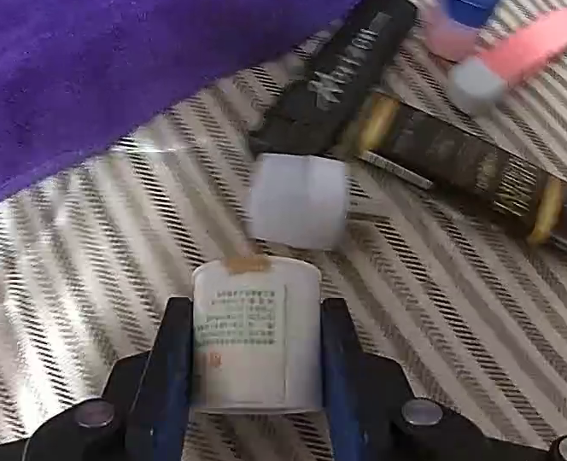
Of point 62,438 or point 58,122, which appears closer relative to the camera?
point 62,438

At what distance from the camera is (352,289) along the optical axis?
0.447 feet

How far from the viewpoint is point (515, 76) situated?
0.516 ft

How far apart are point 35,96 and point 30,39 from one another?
2.22 inches

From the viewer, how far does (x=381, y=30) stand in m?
0.16

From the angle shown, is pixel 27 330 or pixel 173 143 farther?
pixel 173 143

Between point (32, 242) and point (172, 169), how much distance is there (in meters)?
0.05

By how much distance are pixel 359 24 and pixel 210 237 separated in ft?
0.28

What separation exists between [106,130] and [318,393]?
0.10 metres

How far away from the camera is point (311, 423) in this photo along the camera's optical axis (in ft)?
0.40

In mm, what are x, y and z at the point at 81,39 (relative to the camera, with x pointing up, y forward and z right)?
(49, 122, -52)

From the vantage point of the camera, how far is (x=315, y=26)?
165mm

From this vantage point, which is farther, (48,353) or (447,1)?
(447,1)

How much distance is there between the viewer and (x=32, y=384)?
0.12 meters

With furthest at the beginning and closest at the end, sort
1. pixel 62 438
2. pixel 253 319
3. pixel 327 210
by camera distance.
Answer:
pixel 327 210
pixel 253 319
pixel 62 438

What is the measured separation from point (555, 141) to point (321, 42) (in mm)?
87

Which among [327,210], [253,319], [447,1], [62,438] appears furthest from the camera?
[447,1]

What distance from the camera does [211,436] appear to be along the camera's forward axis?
0.12 meters

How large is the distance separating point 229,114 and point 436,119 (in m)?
0.06

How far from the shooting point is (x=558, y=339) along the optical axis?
5.15 inches

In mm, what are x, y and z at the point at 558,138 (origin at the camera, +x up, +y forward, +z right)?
(29, 159, 94)

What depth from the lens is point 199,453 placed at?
118 millimetres

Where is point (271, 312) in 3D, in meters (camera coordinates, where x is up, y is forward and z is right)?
(-0.016, 0.101, -0.002)
